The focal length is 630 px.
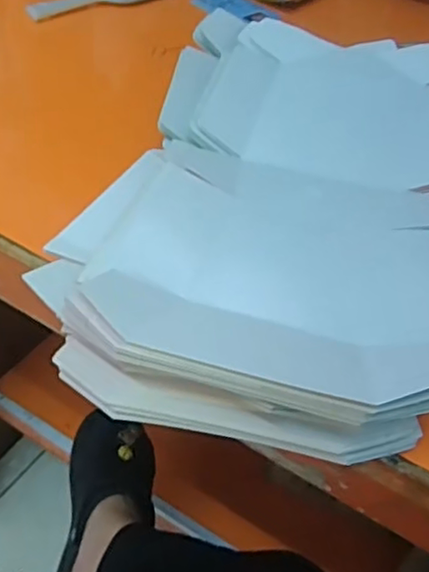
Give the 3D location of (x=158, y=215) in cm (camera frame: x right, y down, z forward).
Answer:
(-3.0, -4.0, 35.3)

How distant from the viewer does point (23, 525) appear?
1.12m

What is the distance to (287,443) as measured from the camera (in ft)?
0.93

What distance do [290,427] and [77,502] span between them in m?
0.56

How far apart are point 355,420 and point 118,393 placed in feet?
0.36

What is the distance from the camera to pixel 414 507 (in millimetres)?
310

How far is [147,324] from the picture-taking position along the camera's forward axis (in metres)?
0.32

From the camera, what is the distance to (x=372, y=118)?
16.88 inches

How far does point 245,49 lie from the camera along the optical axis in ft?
1.52

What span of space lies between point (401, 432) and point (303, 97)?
26.5 centimetres

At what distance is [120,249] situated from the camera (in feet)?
1.08

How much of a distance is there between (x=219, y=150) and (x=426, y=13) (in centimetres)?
40.6

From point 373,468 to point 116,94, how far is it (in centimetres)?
65.4

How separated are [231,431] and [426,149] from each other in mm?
229

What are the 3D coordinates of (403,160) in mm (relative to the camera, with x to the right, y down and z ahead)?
(124, -82, 398)

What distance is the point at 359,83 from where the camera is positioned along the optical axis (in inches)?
17.77

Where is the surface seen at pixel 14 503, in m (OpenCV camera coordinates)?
(-0.339, 0.371, 1.152)

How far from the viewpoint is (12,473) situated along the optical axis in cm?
118.8
